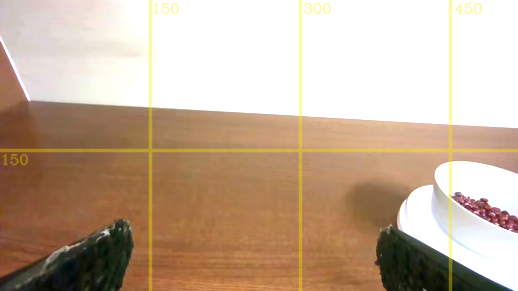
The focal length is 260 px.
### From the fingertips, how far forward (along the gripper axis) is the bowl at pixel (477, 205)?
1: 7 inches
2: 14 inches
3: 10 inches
1

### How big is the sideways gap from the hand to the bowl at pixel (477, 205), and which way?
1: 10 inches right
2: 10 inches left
1

